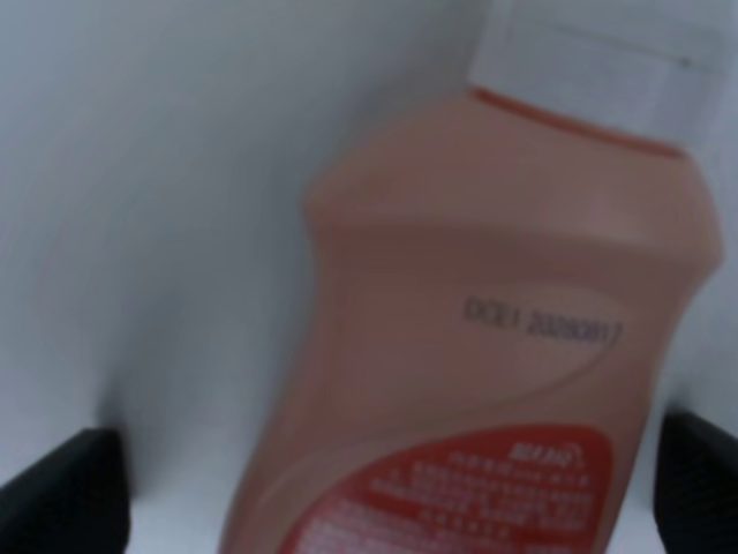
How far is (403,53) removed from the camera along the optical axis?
10.6 cm

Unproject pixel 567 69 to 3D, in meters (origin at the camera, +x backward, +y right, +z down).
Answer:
(-0.103, 0.030, -0.031)

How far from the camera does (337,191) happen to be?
0.11 m

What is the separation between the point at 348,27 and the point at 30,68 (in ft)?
0.17

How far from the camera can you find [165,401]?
0.415 feet

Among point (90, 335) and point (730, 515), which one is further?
point (90, 335)

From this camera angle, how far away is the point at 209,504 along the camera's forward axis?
0.435 feet

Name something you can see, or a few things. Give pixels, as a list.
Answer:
- pink bottle [486,323]

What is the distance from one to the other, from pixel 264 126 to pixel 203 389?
0.05 metres

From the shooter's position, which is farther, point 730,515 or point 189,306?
point 189,306

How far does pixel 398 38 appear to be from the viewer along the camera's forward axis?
0.347 feet

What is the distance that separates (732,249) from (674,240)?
0.01 meters

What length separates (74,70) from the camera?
110 mm

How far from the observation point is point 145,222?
11.7 cm

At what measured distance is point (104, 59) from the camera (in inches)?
4.29

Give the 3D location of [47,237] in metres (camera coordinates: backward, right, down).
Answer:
(-0.118, -0.054, -0.008)
